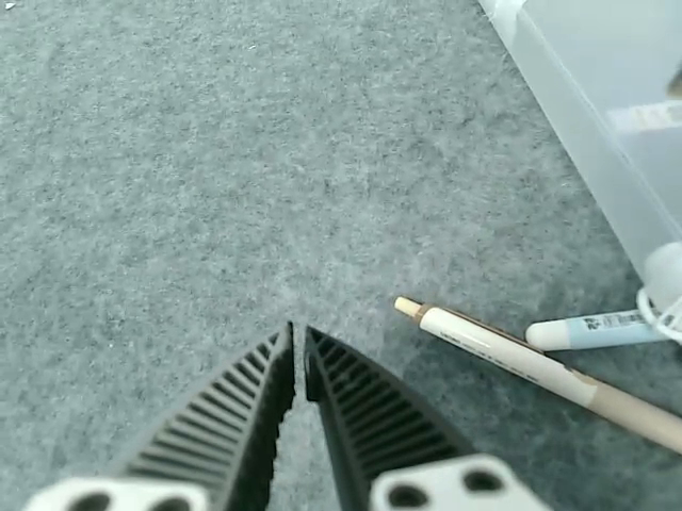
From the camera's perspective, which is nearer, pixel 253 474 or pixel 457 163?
pixel 253 474

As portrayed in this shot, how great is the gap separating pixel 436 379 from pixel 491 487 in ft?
0.408

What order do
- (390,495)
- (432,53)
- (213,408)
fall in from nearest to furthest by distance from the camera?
1. (390,495)
2. (213,408)
3. (432,53)

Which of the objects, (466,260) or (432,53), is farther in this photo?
(432,53)

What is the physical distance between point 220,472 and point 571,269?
0.595 ft

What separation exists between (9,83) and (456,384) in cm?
37.8

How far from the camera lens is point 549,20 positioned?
0.280 meters

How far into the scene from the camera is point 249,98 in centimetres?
30.1

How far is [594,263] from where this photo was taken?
210 mm

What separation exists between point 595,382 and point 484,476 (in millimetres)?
122

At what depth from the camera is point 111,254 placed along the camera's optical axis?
0.879ft

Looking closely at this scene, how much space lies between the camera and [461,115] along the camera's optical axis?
266 millimetres

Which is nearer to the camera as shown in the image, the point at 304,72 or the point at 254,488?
the point at 254,488

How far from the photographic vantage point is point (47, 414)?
229 millimetres

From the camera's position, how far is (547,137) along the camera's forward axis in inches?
9.81

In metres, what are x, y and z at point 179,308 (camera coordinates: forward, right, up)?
(0.245, -0.082, -0.024)

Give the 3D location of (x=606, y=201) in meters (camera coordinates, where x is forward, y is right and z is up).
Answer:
(0.220, 0.121, 0.027)

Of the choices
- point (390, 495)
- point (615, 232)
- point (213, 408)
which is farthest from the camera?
point (615, 232)

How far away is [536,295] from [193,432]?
16.5 cm

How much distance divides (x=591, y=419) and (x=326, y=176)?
17.0 centimetres

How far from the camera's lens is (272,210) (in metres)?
0.262

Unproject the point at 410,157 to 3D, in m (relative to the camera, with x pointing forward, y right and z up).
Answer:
(0.260, 0.038, 0.057)

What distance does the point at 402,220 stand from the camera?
24.1cm
